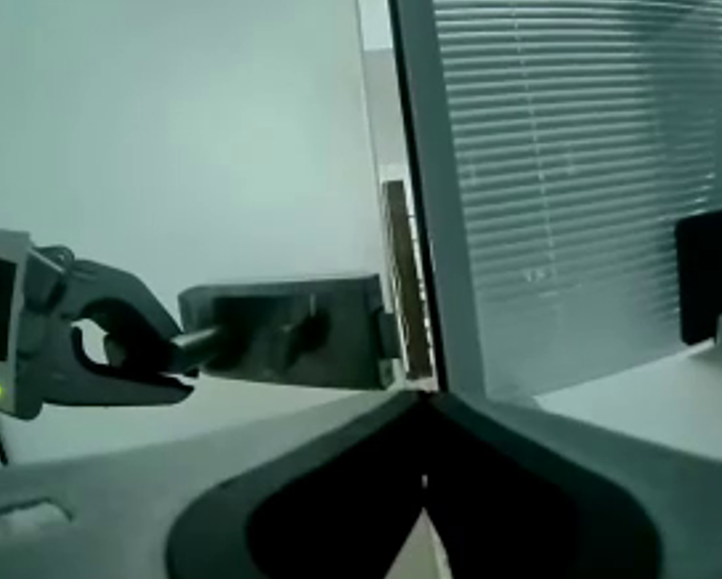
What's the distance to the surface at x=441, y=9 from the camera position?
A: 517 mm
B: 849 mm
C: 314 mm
A
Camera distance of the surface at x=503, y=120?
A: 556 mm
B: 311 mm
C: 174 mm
A
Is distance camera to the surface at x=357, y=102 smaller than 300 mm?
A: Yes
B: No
B
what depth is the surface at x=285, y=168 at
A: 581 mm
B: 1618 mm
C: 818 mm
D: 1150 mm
A
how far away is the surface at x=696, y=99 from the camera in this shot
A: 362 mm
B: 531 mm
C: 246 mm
B
